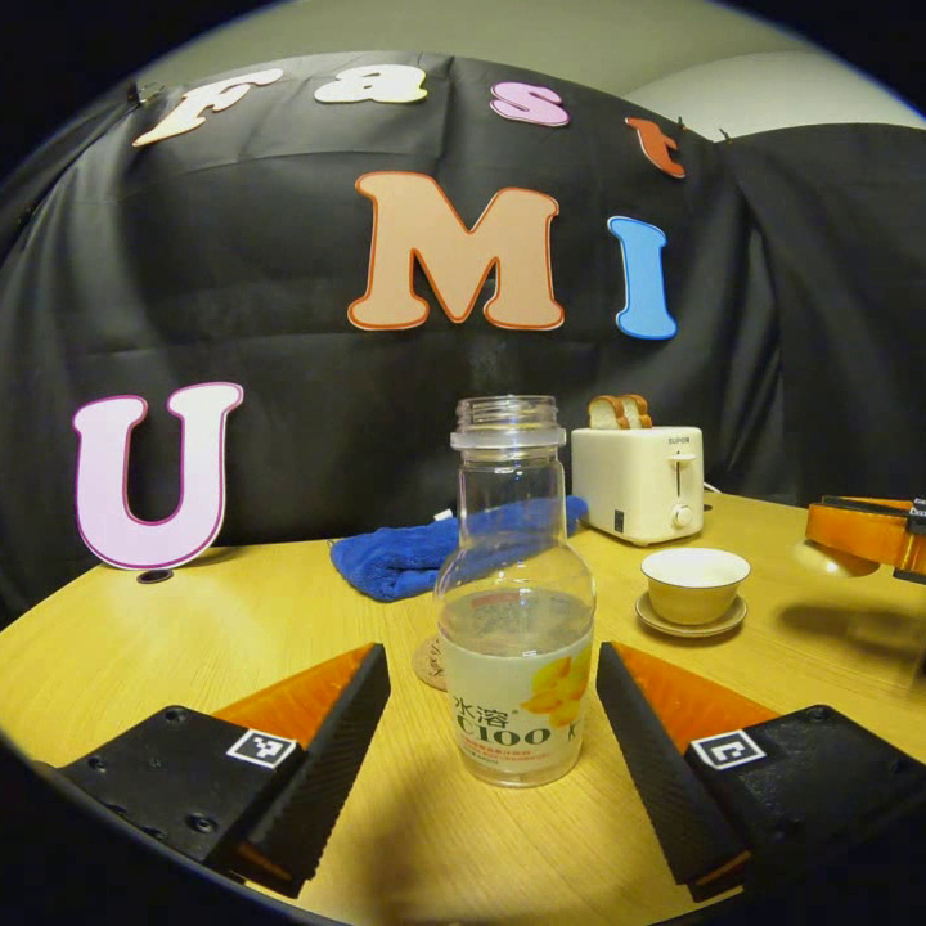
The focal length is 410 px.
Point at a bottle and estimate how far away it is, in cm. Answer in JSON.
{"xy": [512, 583], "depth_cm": 11.9}
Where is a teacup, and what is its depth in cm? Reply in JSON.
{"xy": [695, 574], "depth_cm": 29.0}
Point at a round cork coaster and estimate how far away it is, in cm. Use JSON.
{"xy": [426, 660], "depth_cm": 25.2}
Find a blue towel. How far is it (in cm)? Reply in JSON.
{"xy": [391, 557], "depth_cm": 40.2}
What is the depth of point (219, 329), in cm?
46.4
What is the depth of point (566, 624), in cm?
11.6
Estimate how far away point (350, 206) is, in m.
0.48
